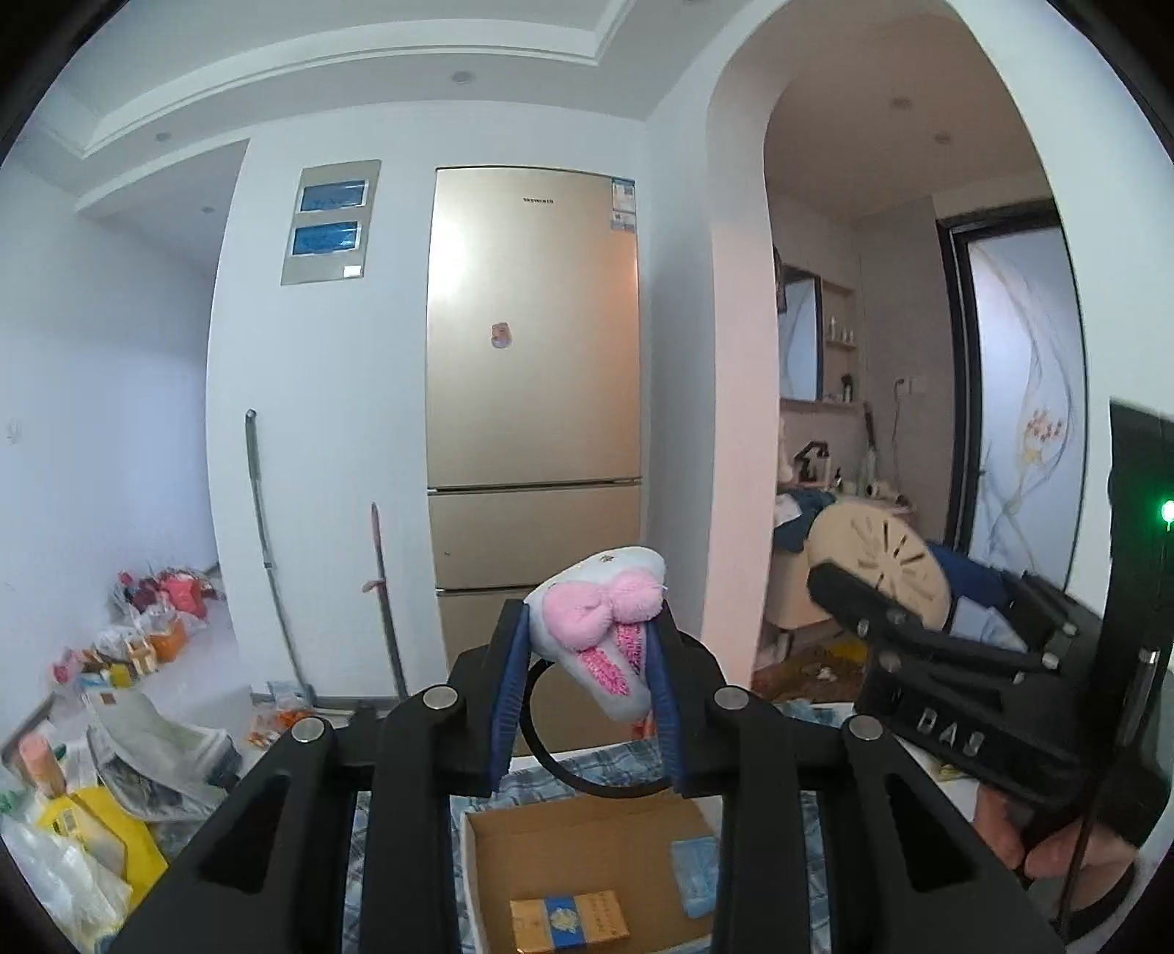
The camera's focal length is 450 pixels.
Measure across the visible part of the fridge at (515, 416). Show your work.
Physical span ≈ 51.6 cm
Opposite edges: (426, 416), (640, 416)
Span in the image = 640 - 426 = 214 px
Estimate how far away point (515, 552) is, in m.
1.076
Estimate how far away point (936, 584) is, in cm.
16.3
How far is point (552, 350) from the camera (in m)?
1.023
